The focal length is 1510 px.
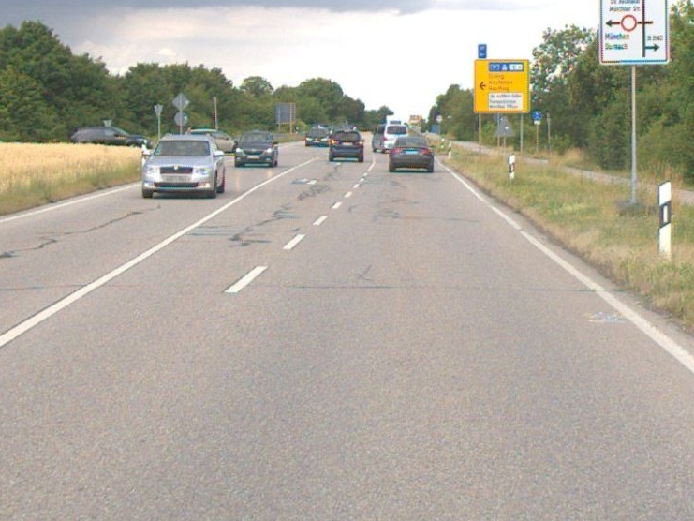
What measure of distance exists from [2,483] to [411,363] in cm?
404

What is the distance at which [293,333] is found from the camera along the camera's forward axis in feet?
38.9

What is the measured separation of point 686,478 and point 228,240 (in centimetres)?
1579

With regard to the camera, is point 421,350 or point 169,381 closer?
point 169,381

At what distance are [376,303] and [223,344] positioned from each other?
9.97ft

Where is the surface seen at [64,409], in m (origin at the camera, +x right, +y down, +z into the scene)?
(-1.54, 0.77, 8.48)

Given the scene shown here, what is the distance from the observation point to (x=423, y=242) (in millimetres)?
22638

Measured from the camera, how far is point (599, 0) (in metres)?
26.1

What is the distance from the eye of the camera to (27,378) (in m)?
9.66

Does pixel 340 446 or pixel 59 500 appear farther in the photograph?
pixel 340 446

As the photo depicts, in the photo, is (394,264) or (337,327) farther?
(394,264)

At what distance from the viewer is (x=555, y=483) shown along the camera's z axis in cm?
673

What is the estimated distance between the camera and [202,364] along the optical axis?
1017 cm

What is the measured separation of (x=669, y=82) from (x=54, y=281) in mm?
52717

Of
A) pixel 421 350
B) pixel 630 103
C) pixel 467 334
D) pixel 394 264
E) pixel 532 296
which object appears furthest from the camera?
pixel 630 103

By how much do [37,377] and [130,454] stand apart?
2485 mm

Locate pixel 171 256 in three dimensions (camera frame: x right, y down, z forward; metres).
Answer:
(-2.23, -0.06, 19.59)

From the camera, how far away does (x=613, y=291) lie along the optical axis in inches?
590

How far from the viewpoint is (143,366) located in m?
10.1

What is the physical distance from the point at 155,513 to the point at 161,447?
133 cm

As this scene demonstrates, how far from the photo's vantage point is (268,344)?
1125cm

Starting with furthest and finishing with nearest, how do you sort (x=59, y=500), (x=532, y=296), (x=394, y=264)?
(x=394, y=264)
(x=532, y=296)
(x=59, y=500)

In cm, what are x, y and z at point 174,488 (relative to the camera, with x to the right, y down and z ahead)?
(-74, 93, 666)
